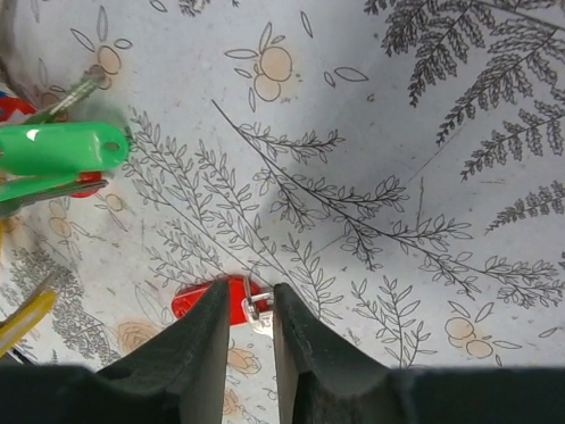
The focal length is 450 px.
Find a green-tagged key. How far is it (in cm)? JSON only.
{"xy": [75, 147], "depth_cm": 15.5}
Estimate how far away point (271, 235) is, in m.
0.161
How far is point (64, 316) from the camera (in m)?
0.249
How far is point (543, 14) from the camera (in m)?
0.098
